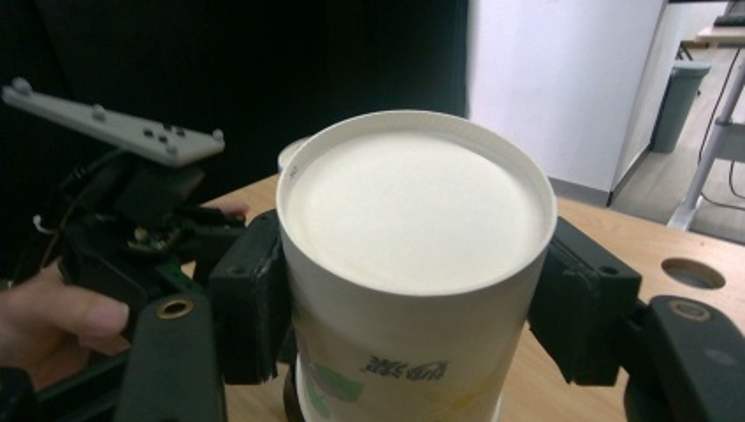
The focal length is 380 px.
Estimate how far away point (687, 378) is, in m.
0.051
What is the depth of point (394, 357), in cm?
6.9
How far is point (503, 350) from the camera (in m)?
0.077
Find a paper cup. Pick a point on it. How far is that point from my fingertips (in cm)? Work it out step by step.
Where the fingertips would meet: pixel (402, 233), depth ~ 11.2 cm
Paper cup: pixel (417, 203), depth ~ 7.8 cm
Forward = object depth - fingertip depth = 7.8 - 11.2 = -3.4 cm
Right of the fingertips ~ 0.0 cm
Down from the fingertips ~ -0.8 cm
Total distance = sqrt(forward**2 + right**2 + down**2) = sqrt((-3.4)**2 + 0.0**2 + (-0.8)**2) = 3.5 cm
